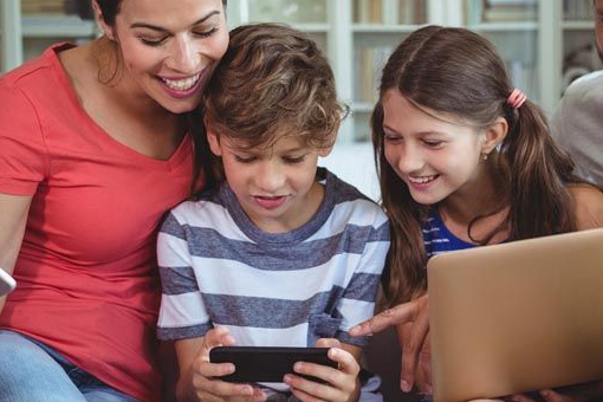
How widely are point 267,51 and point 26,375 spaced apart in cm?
53

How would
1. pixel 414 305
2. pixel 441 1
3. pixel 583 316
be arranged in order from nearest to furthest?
pixel 583 316 → pixel 414 305 → pixel 441 1

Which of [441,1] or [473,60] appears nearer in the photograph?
[473,60]

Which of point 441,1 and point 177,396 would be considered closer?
point 177,396

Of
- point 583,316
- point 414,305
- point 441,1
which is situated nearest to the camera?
point 583,316

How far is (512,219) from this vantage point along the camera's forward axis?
1.48 meters

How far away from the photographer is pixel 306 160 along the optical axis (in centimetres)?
141

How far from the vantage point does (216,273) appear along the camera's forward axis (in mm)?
1450

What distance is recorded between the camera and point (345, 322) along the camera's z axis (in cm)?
143

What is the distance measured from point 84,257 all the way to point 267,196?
11.1 inches

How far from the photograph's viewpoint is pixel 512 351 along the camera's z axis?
1164 mm

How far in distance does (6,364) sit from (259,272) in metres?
0.36

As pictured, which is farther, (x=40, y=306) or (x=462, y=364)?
(x=40, y=306)

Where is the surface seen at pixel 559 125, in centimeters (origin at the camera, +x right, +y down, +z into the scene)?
(45, -13, 177)

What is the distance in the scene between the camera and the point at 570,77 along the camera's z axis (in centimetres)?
402

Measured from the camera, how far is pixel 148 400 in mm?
1492

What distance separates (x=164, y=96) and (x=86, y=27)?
9.38 feet

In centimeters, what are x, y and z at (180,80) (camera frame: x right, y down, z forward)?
(-16, -16, 139)

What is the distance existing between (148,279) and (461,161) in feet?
1.62

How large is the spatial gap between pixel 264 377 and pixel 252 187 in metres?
0.28

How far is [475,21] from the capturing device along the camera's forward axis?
158 inches

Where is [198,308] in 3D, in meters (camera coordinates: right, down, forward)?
(-0.14, 0.15, 1.43)

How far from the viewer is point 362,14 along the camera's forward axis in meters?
4.07
